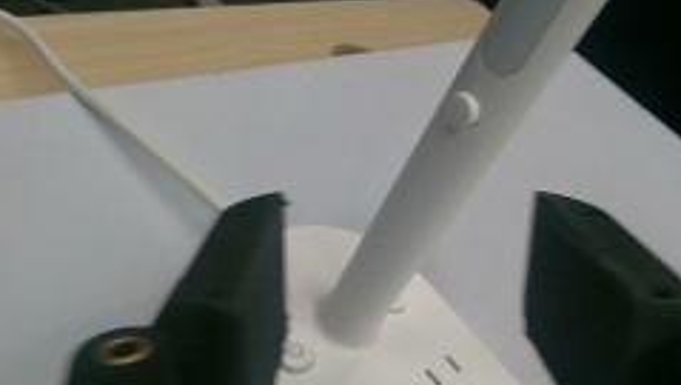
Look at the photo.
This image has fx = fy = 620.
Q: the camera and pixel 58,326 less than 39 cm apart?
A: yes
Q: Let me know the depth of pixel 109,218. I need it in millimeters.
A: 274 mm
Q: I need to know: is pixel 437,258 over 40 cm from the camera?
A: no
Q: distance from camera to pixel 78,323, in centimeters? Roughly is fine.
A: 23 cm
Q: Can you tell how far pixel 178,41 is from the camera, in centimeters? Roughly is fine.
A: 42 cm
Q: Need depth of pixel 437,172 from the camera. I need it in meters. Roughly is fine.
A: 0.18 m
